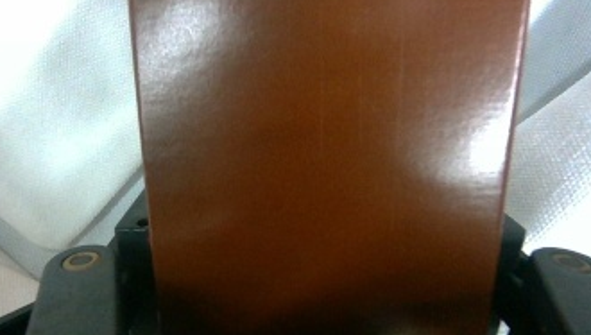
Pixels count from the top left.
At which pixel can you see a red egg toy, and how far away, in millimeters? I can't see the red egg toy here.
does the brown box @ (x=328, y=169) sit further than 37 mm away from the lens Yes
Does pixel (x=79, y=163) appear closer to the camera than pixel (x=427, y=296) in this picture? No
